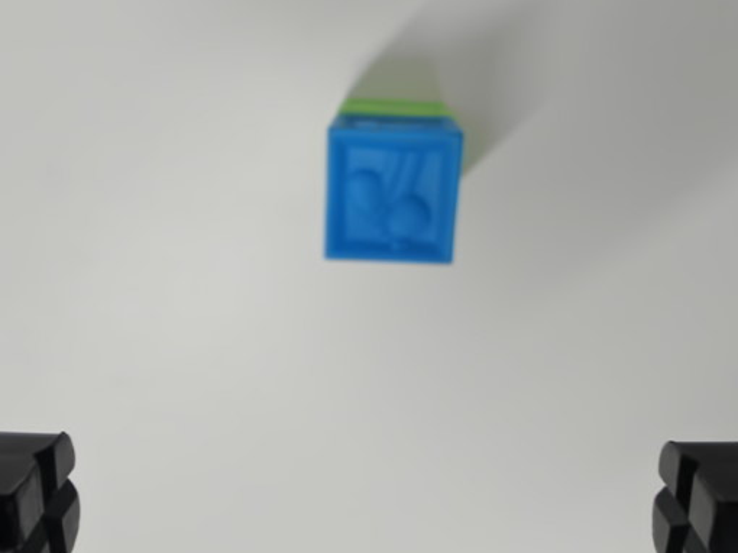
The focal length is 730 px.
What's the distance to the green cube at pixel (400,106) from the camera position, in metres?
0.372 metres
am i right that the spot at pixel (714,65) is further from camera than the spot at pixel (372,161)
yes
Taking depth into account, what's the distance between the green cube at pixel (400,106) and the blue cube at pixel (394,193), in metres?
0.094 metres
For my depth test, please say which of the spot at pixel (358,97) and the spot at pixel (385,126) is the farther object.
the spot at pixel (358,97)
